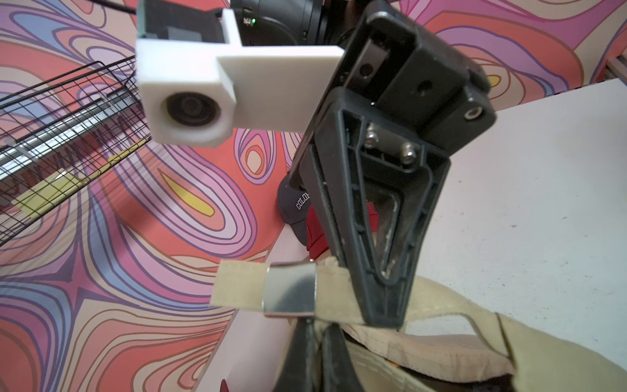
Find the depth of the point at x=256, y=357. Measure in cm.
~41.2 centimeters
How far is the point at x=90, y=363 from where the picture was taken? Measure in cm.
~36.1 centimeters
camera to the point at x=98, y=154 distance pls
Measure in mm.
~398 millimeters
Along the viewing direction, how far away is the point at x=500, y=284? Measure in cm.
~29.0 centimeters
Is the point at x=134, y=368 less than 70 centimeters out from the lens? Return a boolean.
true
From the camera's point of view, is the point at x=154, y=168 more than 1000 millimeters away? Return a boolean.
false
